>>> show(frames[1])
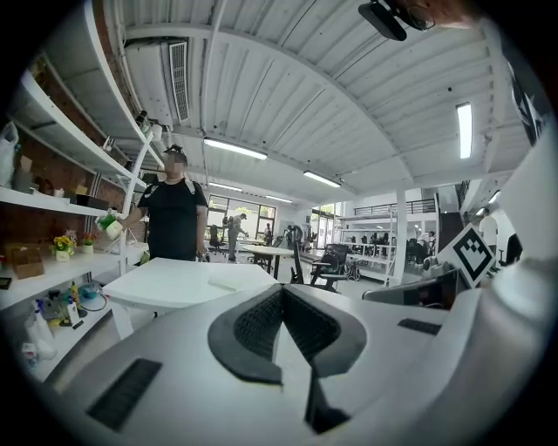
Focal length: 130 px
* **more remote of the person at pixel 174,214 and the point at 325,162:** The point at 325,162.
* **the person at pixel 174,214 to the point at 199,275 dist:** 0.64 meters.
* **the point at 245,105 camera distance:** 1.62 meters.
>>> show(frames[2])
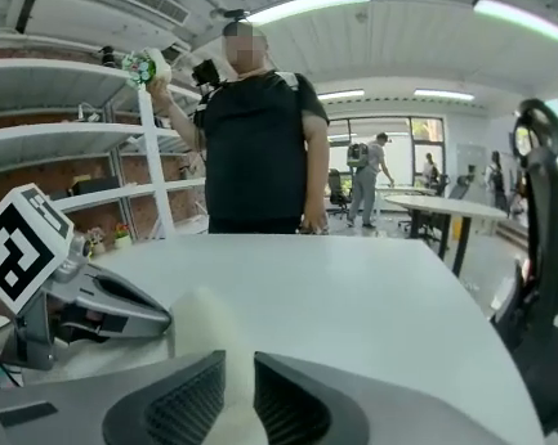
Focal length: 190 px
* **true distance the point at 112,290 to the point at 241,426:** 0.19 meters.
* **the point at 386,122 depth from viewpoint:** 4.75 meters.
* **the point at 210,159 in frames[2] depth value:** 0.78 meters.
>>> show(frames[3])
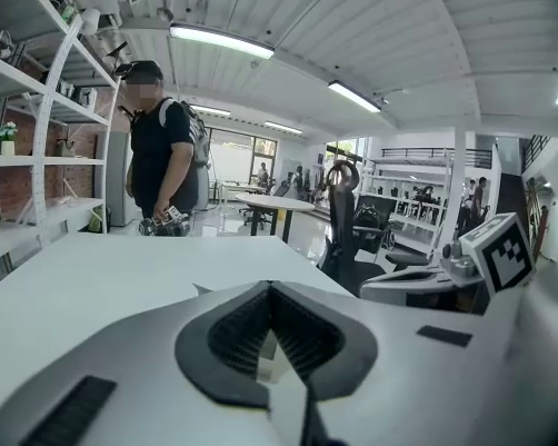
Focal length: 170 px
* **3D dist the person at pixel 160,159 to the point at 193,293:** 0.77 meters.
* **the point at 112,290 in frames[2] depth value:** 0.15 meters.
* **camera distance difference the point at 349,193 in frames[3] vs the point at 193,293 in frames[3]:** 0.42 meters.
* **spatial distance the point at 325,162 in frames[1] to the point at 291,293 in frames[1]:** 3.41 meters.
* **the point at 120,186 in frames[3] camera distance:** 1.87 meters.
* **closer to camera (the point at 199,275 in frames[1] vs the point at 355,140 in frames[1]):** The point at 199,275 in frames[1].
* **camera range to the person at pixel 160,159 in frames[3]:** 0.72 meters.
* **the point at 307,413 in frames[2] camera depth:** 0.06 meters.
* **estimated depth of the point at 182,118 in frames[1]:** 1.47 meters.
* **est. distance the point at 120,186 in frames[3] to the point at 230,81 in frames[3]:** 2.81 meters.
